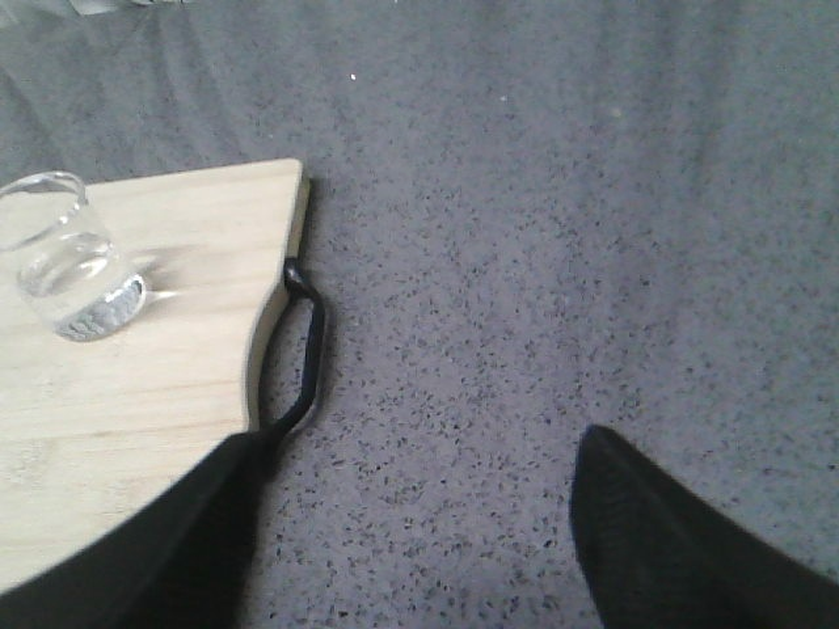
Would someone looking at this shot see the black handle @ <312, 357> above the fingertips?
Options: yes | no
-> yes
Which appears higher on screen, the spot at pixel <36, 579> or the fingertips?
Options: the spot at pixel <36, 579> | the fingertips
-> the fingertips
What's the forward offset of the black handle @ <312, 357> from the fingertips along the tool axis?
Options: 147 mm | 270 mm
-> 147 mm
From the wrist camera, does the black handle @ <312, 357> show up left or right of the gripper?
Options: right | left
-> left
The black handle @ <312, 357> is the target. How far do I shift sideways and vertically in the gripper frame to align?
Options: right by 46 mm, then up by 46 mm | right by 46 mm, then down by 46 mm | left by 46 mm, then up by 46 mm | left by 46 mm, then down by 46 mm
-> left by 46 mm, then down by 46 mm
